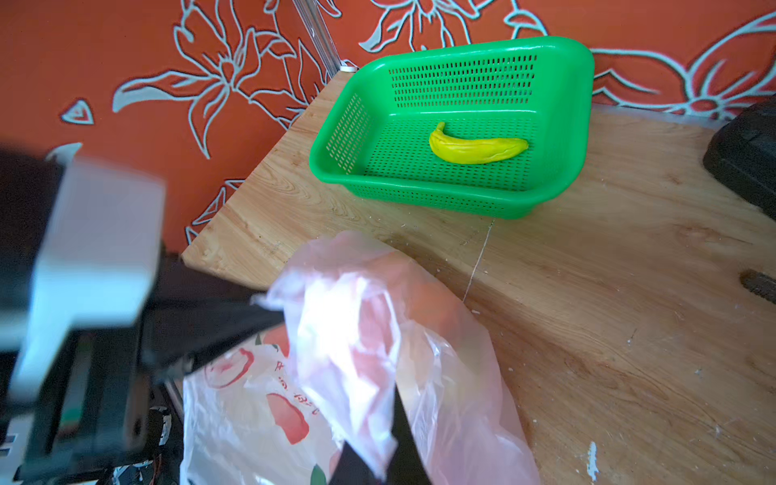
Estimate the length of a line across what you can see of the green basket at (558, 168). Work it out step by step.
Actual size: about 38.6 cm
Opposite edges: (330, 103), (588, 135)
Size in the image = sqrt((588 - 330)^2 + (135 - 103)^2) = 260 px
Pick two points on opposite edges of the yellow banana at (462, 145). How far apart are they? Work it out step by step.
Actual size: about 13.4 cm
Opposite edges: (429, 138), (513, 156)
Size in the image = sqrt((513 - 429)^2 + (156 - 138)^2) = 86 px
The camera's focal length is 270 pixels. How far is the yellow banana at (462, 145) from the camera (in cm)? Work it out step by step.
Distance = focal length * actual size / size in the image = 270 * 13.4 / 86 = 42.1 cm
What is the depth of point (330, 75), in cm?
76.9
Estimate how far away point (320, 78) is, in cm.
75.8
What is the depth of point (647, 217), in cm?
32.7
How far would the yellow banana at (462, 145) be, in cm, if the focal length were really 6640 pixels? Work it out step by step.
Distance = focal length * actual size / size in the image = 6640 * 13.4 / 86 = 1034.6 cm
